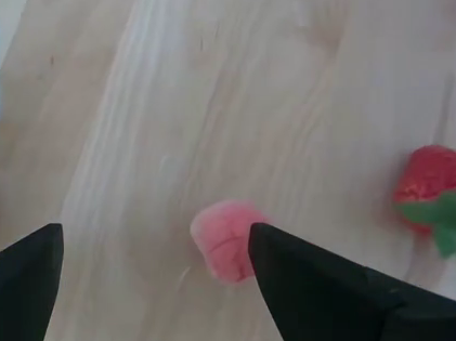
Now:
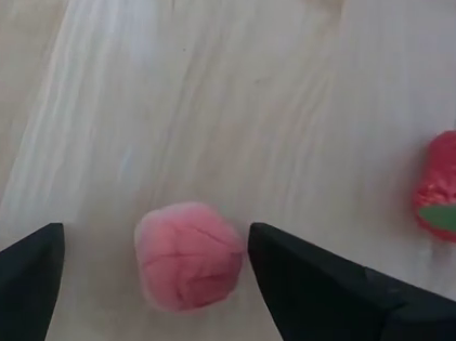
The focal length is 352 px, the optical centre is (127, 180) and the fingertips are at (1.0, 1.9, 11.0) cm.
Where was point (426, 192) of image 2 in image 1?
[403, 194]
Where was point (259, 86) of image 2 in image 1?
[269, 109]
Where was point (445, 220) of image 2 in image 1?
[417, 216]
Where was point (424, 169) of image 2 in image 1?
[402, 176]
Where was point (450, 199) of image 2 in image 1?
[418, 199]
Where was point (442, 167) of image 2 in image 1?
[417, 174]
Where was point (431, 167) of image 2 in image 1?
[409, 174]
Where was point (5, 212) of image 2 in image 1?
[69, 205]
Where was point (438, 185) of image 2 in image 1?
[411, 188]
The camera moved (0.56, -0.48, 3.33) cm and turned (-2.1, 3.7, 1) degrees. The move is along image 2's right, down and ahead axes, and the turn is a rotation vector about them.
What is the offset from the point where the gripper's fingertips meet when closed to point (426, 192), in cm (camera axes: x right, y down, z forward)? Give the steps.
Match in image 1: (403, 194)
Lens distortion: small
Without the rotation = (403, 194) rotated by (2.1, -3.7, -1) degrees = (368, 176)
Disparity in x = 368 − 426 = -58 px
Pixels from centre = 368 − 127 = 241 px
Depth = (focal length × move right − pixels from centre × move ahead) / disparity = (352 × 0.56 − 241 × 3.33) / (-58) = (197.12 − 802.53) / (-58) = -605.41 / (-58) = 10.4 cm
Right of the camera ≈ 9.0 cm
Down from the camera ≈ 0.3 cm
Offset = (right, down, depth) − fingertips = (9.0, 0.3, 10.4) − (1.0, 1.9, 11.0) = (8.0, -1.6, -0.6) cm
Would closing now pinch that exact spot? no
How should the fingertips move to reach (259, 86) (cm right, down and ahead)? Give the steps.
Match in image 1: (269, 109)
Lens distortion: small
Without the rotation = (269, 109) rotated by (2.1, -3.7, -1) degrees = (243, 95)
Disparity in x = 243 − 259 = -16 px
Pixels from centre = 243 − 127 = 116 px
Depth = (focal length × move right − pixels from centre × move ahead) / disparity = (352 × 0.56 − 116 × 3.33) / (-16) = (197.12 − 386.28) / (-16) = -189.16 / (-16) = 11.8 cm
Right of the camera = (x − centre x) × depth / focal length = (259 − 127) × 11.8 / 352 = 4.4 cm
Down from the camera = (y − centre y) × depth / focal length = (86 − 180) × 11.8 / 352 = -3.2 cm
Offset = (right, down, depth) − fingertips = (4.4, -3.2, 11.8) − (1.0, 1.9, 11.0) = (3.4, -5.1, 0.8) cm
Would closing now pinch that exact spot? no
